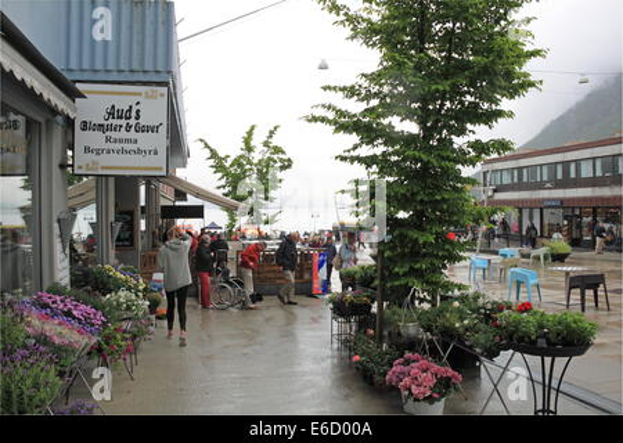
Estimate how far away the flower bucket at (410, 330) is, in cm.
678.5
